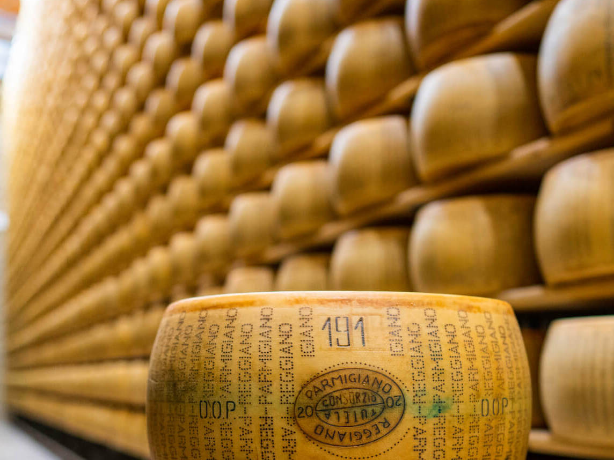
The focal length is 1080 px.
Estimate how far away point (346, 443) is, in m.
1.168
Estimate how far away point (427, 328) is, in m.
1.211
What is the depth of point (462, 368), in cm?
121.6
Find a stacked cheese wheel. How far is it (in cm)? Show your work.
Position in the image: (338, 409)
Opposite edges: (150, 409), (530, 409)
Size in the image = 530 − 150 = 380 px
Actual size ≈ 42.0 cm
Depth = focal length × actual size / size in the image = 1080 × 42.0 / 380 = 119.4 cm
